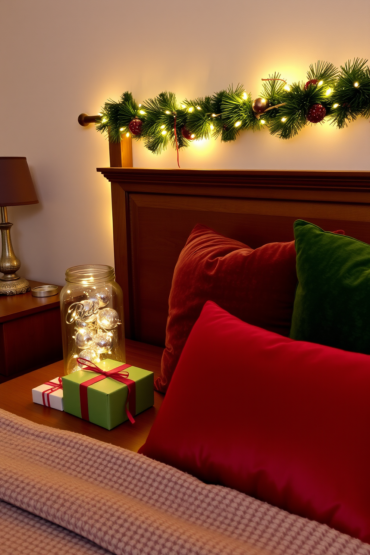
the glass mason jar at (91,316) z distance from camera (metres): 1.49
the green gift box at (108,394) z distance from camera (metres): 1.31
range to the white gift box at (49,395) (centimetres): 142
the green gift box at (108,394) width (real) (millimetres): 126
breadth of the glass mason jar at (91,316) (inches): 5
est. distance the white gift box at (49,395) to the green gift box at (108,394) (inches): 7
